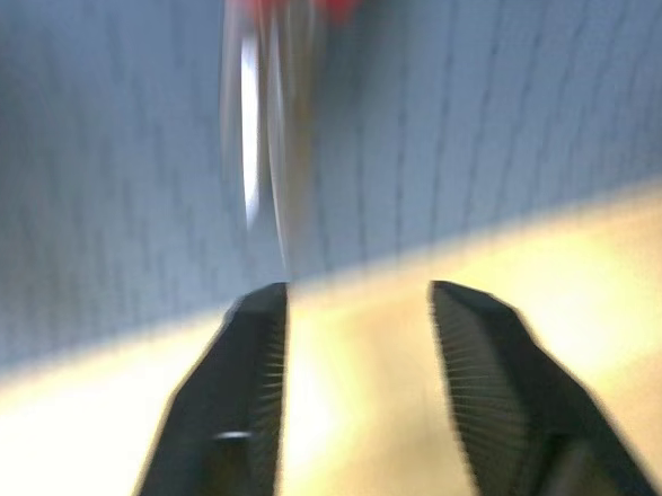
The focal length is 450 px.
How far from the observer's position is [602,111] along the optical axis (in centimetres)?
28.4

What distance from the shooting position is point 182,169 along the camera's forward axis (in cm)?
22.4

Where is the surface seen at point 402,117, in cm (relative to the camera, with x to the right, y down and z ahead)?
(3.9, -7.1, 24.3)

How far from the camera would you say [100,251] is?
0.250 meters

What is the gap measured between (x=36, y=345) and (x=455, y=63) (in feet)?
0.962

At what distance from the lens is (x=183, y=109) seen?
20.3 centimetres

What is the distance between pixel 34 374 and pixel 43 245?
0.085 m

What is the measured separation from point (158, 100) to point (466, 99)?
0.528ft

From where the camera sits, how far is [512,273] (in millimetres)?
285

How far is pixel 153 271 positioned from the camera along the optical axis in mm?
272

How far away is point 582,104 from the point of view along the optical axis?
0.275 metres

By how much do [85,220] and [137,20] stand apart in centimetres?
10.8

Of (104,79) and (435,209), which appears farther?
(435,209)

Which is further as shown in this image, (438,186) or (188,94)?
(438,186)

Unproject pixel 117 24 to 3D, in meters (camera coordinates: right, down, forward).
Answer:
(-0.085, -0.089, 0.175)

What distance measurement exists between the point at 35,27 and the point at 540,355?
0.675 ft

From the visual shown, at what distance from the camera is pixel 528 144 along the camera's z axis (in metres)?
0.287

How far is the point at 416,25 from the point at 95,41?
141mm

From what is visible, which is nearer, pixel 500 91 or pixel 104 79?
pixel 104 79

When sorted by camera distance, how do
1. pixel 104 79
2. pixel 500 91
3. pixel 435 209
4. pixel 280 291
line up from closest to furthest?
1. pixel 280 291
2. pixel 104 79
3. pixel 500 91
4. pixel 435 209

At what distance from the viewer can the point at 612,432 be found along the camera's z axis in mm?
65

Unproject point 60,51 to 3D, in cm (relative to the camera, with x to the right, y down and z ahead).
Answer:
(-10.9, -8.0, 17.7)

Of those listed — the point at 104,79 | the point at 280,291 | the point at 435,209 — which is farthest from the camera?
the point at 435,209
